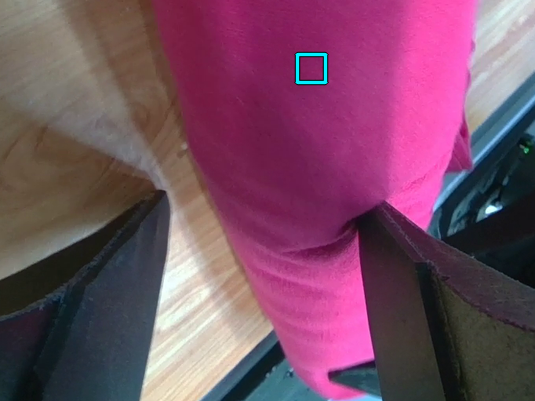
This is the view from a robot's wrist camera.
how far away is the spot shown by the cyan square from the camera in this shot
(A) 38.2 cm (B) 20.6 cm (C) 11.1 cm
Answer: C
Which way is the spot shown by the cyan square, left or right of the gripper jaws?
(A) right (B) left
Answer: A
